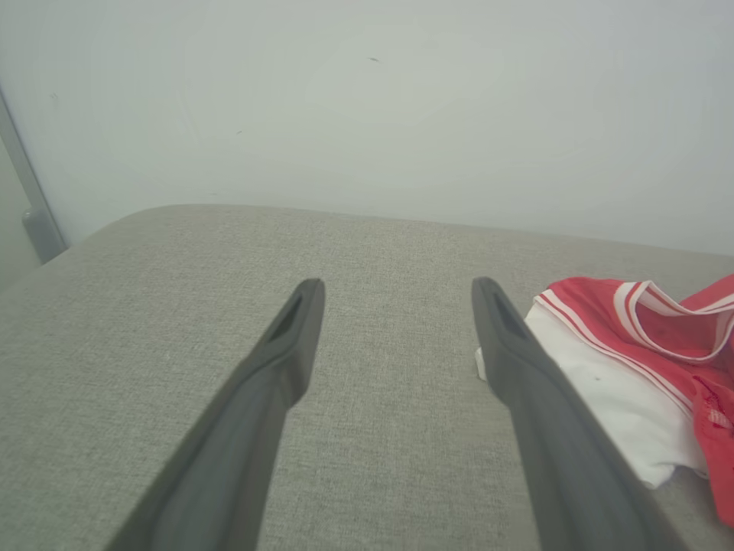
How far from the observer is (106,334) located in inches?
11.16

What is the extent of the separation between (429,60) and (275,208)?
0.288 metres

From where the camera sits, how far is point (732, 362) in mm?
207

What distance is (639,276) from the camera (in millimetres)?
343

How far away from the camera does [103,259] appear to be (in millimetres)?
374

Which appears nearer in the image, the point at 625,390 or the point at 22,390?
the point at 625,390

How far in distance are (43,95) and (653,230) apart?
3.302ft

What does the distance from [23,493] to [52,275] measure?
0.727 feet

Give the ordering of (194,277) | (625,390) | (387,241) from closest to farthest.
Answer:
(625,390), (194,277), (387,241)

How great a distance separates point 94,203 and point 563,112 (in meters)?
0.805

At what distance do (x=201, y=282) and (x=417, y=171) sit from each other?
37.0 centimetres

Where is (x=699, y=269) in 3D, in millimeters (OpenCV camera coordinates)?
(361, -6, 363)

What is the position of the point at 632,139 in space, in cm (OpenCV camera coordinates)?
(38.7, -19.9, 49.8)

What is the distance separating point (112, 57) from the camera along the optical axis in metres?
0.561

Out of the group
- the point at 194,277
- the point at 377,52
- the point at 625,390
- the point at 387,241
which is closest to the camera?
the point at 625,390

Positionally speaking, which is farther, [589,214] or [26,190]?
[26,190]

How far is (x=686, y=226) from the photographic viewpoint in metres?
0.551

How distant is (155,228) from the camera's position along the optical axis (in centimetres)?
42.9

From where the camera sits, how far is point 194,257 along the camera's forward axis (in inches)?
14.47

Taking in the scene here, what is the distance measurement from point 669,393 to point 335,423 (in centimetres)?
19.8

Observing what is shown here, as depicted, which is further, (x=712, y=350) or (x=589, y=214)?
(x=589, y=214)

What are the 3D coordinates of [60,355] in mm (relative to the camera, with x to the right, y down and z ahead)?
(-206, 54, 270)

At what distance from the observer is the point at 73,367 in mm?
260
